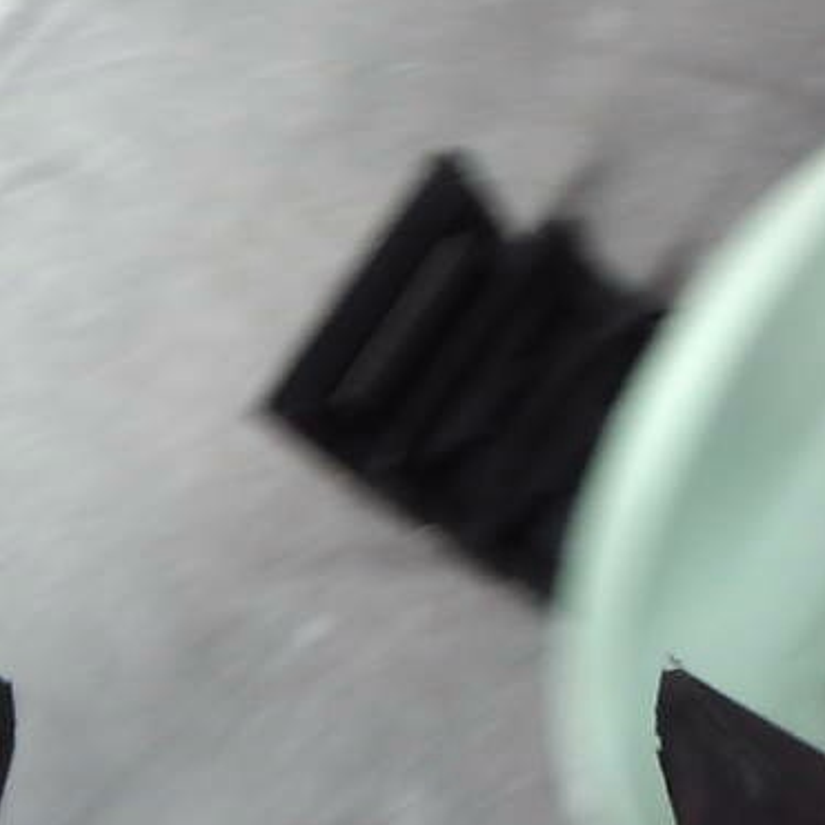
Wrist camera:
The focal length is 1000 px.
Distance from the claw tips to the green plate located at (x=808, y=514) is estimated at 15.2 cm.
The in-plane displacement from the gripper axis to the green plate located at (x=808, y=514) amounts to 10.7 cm right and 2.1 cm down.
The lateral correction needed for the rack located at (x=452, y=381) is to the right.
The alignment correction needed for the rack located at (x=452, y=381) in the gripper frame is 4.2 cm right and 3.0 cm down.
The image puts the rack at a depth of 36.2 cm.
